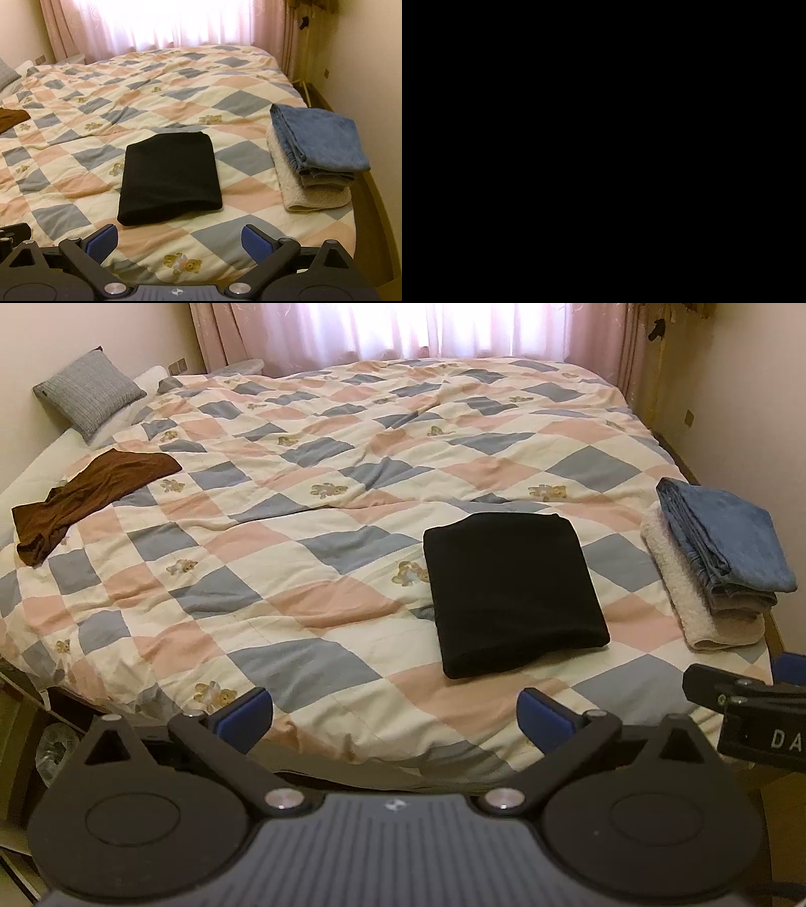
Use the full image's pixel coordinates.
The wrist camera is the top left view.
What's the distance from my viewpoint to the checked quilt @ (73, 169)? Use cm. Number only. 63.3
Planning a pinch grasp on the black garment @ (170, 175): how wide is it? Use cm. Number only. 24.0
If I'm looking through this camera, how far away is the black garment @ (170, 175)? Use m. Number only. 0.515
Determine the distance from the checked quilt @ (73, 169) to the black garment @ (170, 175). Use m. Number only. 0.347
